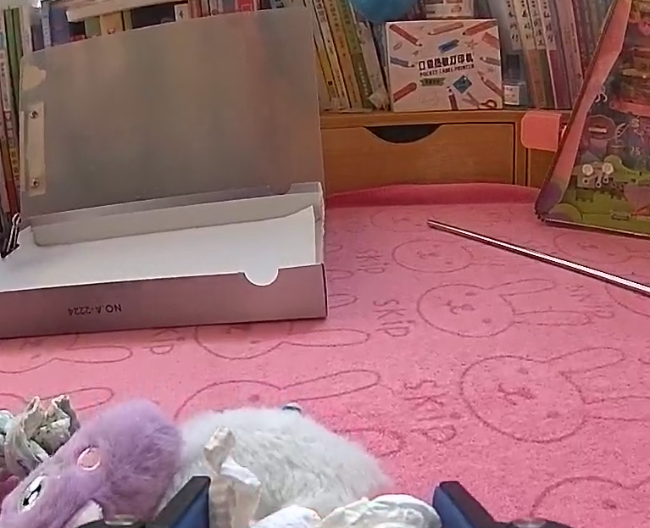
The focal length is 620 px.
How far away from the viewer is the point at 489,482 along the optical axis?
231 mm

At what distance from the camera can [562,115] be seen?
21.74 inches

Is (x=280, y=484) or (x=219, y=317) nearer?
(x=280, y=484)

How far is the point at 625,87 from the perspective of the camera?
1.578ft

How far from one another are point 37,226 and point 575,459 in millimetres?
534

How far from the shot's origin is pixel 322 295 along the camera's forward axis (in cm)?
37.8

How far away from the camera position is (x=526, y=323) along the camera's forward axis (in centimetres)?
36.1

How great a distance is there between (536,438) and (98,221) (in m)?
0.466

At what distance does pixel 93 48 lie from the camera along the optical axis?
0.602 meters

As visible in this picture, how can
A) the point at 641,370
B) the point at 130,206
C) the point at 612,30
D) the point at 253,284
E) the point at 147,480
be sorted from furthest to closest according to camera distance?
1. the point at 130,206
2. the point at 612,30
3. the point at 253,284
4. the point at 641,370
5. the point at 147,480

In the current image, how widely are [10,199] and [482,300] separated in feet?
1.676

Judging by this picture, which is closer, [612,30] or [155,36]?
[612,30]

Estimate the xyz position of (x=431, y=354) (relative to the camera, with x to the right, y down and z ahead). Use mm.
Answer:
(57, 48, 334)

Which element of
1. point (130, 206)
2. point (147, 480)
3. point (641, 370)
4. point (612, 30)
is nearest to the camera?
point (147, 480)

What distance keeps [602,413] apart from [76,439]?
0.225 metres

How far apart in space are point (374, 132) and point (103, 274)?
0.302 meters

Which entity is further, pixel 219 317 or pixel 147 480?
pixel 219 317

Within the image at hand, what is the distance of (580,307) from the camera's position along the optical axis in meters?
0.379

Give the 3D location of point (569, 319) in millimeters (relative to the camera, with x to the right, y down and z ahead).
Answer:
(148, 31, 364)

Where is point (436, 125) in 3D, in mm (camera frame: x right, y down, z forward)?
(112, -143, 627)

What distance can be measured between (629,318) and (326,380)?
0.634 feet

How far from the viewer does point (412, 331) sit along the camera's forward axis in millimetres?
362

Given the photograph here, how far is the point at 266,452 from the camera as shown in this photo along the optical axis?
0.199m
